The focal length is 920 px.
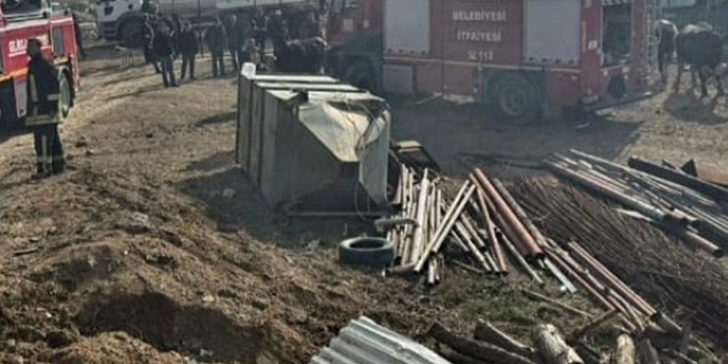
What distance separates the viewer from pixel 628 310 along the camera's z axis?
9.49m

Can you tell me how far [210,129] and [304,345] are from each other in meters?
10.2

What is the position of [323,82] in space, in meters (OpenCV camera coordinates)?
(-0.61, -1.49, 13.70)

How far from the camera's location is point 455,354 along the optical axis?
25.3 feet

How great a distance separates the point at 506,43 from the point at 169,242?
38.0 feet

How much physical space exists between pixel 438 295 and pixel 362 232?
6.42 feet

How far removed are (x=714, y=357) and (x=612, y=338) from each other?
0.87 metres

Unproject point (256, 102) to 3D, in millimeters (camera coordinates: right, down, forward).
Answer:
(-1507, -1113, 12806)

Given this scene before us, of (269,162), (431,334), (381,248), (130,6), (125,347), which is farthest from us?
(130,6)

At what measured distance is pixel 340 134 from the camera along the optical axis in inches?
459

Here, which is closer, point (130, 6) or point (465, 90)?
point (465, 90)

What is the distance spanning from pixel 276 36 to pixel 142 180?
44.1ft

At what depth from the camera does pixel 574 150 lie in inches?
652

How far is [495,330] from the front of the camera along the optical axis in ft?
25.9

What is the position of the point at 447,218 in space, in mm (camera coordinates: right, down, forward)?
(979, 433, 11469)

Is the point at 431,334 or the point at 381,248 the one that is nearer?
the point at 431,334

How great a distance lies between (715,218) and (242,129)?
653cm

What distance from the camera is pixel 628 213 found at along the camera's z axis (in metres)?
12.9

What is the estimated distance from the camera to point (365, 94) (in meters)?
12.7

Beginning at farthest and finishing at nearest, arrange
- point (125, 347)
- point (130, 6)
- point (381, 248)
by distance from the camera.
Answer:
point (130, 6) → point (381, 248) → point (125, 347)

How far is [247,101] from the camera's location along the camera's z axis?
13.5m

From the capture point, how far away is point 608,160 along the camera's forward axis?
1646cm

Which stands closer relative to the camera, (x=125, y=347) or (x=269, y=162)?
(x=125, y=347)
